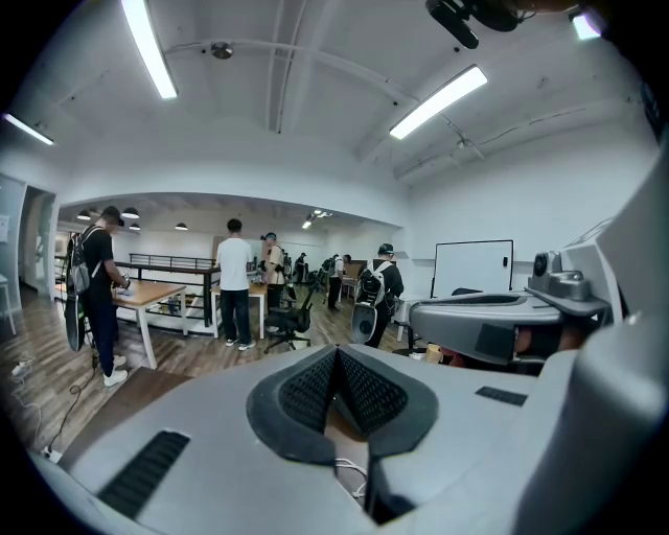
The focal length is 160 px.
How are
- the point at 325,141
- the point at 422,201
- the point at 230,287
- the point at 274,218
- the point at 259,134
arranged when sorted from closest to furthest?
the point at 230,287 < the point at 259,134 < the point at 325,141 < the point at 422,201 < the point at 274,218

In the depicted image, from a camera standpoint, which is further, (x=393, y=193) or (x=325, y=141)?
(x=393, y=193)

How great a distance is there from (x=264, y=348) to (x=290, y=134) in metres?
3.339

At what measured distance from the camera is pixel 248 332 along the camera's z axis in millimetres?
1803

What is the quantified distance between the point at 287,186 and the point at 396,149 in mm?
1966

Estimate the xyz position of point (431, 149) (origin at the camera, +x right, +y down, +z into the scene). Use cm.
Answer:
(157.9, -191.6, 198.4)

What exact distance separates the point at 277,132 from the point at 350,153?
1337 mm

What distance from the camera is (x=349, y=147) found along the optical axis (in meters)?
2.468

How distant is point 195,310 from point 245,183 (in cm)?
212.4

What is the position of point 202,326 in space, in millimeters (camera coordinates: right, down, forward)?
(-2020, 920, 1886)

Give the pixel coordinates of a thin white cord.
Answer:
(353,465)

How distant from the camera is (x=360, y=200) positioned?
8.688 feet

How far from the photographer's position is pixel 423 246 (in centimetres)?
270.2

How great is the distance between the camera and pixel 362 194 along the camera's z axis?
2.663 meters

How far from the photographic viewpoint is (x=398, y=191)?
2.962 metres

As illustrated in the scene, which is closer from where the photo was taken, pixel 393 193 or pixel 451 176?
pixel 451 176

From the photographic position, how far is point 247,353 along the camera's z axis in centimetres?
166.5

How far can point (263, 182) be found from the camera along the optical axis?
2071 mm
